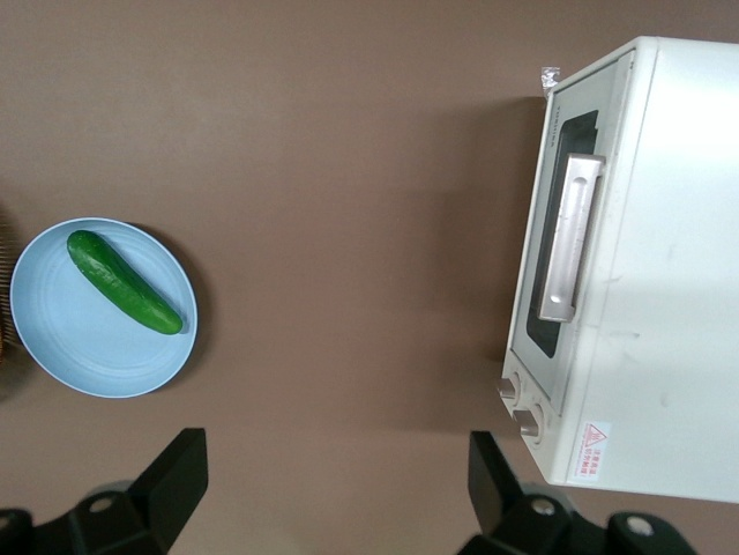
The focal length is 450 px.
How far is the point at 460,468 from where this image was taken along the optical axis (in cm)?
60.3

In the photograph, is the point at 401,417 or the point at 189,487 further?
the point at 401,417

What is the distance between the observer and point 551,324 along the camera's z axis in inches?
16.49

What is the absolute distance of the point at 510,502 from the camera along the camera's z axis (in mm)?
102

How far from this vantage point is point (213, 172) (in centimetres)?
52.6

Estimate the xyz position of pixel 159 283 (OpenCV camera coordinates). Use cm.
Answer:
(-26.6, 0.7, 54.8)

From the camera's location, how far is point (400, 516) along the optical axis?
620 mm

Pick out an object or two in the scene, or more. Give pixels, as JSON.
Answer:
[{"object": "door", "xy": [543, 208]}]

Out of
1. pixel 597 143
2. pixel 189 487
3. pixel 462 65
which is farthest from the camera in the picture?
pixel 462 65

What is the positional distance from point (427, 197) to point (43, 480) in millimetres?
650

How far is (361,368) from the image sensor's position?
57.5 centimetres

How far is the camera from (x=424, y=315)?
0.560 meters

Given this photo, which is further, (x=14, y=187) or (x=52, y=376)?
(x=52, y=376)

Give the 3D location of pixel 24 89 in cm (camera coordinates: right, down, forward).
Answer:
(-40.3, -21.7, 50.8)

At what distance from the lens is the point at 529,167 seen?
0.521 metres

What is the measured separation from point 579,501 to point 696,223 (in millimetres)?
452

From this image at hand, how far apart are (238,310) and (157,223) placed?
5.62 inches

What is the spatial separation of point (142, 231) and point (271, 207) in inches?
6.03
